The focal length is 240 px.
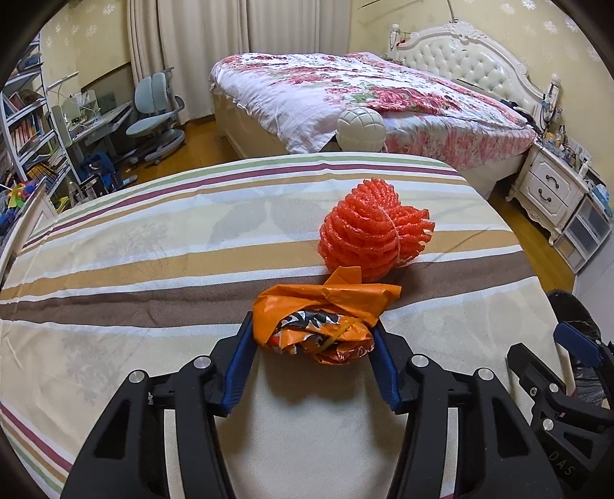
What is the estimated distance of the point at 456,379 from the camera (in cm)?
6.6

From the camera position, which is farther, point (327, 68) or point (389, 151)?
point (327, 68)

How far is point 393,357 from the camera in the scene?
0.077 metres

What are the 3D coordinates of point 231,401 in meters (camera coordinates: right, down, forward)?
(-0.025, 0.046, 0.063)

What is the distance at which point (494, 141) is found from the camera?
0.655 meters

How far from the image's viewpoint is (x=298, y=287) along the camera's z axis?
9.9cm

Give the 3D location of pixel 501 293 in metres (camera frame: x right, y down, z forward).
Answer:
(0.148, 0.027, 0.136)

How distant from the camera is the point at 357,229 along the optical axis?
110 mm

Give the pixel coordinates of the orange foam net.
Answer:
(371, 238)

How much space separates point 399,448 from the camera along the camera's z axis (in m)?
0.082

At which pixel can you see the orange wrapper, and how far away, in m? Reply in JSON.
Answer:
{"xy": [323, 321], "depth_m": 0.088}

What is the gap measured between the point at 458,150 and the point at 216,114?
184.8 centimetres

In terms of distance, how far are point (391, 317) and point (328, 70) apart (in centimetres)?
102.5

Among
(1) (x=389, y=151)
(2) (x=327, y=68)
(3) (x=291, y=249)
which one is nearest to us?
(3) (x=291, y=249)

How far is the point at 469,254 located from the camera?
0.159 meters

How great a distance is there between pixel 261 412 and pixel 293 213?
142mm

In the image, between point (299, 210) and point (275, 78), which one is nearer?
point (299, 210)

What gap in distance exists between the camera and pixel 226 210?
19.0cm

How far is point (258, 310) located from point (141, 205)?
0.686 ft
